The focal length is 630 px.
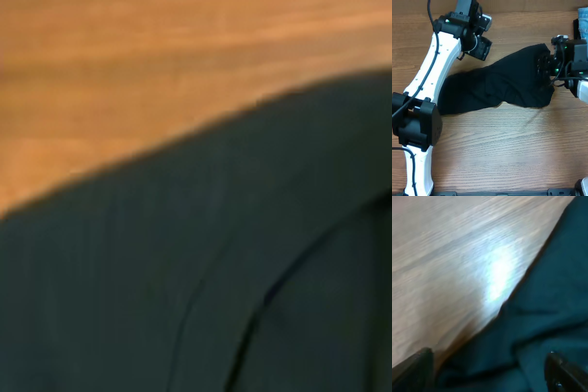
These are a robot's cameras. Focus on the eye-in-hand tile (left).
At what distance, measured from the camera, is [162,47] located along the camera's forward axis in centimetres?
25.8

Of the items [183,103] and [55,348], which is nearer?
[55,348]

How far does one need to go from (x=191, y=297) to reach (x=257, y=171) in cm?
4.5

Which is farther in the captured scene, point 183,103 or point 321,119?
point 183,103

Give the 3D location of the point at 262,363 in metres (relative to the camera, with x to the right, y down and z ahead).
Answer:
(0.019, 0.048, 0.178)

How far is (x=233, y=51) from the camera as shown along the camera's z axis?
0.793ft

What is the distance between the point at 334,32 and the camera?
22.5cm

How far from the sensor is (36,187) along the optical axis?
0.260 meters

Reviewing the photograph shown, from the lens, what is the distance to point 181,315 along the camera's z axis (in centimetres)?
19.2

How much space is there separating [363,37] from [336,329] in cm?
10.6

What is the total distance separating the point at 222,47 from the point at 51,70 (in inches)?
3.18

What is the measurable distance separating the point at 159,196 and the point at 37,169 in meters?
0.075

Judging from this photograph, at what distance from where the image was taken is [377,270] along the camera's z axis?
0.173 metres

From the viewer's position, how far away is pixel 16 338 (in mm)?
208

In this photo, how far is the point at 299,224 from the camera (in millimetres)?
186

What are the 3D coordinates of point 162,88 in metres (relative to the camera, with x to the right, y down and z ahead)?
(-0.013, -0.042, 0.251)

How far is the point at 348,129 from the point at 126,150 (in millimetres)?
91

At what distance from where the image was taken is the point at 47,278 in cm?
21.1

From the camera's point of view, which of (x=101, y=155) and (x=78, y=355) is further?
(x=101, y=155)

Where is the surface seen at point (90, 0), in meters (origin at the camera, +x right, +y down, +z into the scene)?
(-0.046, -0.086, 0.285)
